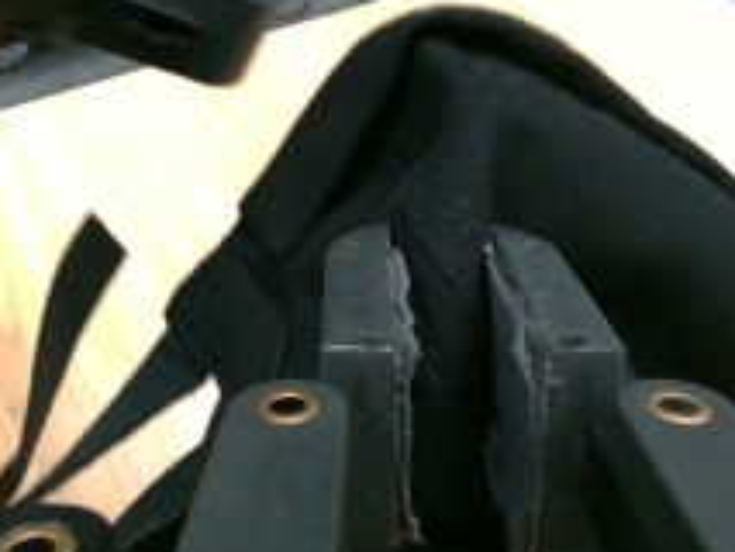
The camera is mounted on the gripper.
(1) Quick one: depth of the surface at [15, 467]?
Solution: 23.5 cm
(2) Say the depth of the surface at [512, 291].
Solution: 9.2 cm
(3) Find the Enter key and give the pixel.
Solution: Enter key not found
